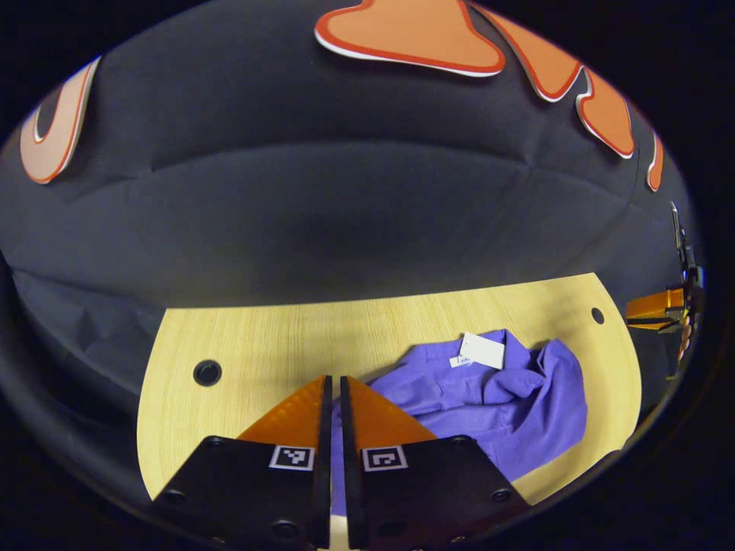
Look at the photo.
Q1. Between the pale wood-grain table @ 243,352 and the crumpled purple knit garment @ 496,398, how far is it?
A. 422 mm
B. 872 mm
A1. A

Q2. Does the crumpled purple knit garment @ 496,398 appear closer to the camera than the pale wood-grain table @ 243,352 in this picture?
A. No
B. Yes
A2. B

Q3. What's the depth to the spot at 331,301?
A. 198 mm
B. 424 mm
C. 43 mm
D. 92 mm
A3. B

